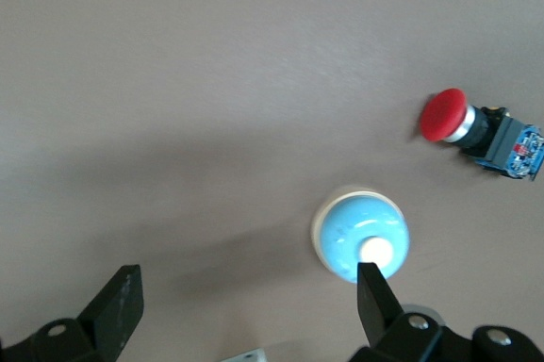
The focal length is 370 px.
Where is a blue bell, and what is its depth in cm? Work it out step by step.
Location: (358, 233)
Edges: (319, 208), (402, 263)
Span in the image = √((402 − 319)² + (263 − 208)²) = 100 px
Physical span ≈ 6.4 cm
Distance = focal length × physical span / span in the image = 370 × 6.4 / 100 = 23.7 cm
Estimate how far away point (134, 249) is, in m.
0.252
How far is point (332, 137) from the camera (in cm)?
25.8
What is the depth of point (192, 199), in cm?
25.3
